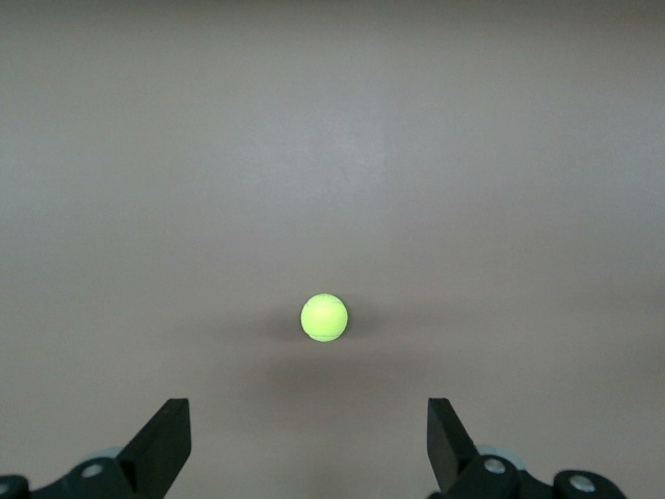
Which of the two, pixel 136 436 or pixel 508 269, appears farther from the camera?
pixel 508 269

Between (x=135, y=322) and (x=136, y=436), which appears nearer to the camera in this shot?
(x=136, y=436)

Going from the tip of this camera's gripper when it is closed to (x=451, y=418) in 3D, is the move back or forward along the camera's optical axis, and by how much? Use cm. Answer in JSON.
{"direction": "back", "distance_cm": 3.0}

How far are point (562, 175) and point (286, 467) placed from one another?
54.0 cm

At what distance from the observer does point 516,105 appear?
50.4cm

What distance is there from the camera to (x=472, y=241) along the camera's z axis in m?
0.523

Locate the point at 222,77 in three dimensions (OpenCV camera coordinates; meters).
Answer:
(-0.141, -0.221, 0.502)

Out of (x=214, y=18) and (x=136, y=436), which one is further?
(x=214, y=18)

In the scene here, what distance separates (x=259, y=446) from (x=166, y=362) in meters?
0.172

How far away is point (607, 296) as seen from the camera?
20.89 inches

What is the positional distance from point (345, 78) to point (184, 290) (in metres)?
0.342

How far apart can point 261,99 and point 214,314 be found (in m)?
0.284

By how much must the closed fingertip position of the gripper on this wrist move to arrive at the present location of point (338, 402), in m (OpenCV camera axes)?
(0.014, 0.141, 0.385)

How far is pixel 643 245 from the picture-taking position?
1.714ft

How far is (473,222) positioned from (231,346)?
1.175 feet

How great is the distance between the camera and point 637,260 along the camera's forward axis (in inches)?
20.65

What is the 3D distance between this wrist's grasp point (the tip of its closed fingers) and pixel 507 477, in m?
0.084

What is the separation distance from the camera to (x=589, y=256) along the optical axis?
0.524m

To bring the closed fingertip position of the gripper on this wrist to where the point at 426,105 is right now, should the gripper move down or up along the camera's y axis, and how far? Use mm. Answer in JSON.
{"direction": "up", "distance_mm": 249}

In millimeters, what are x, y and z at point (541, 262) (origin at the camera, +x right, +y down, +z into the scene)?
(271, 11, 526)

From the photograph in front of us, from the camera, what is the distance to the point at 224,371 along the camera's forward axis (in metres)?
0.542

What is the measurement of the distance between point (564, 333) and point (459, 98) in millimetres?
340

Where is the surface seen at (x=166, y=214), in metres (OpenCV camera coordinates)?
(-0.218, -0.051, 0.517)

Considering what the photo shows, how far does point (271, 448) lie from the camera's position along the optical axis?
55.6 centimetres

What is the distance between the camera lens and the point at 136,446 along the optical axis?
11.7 cm
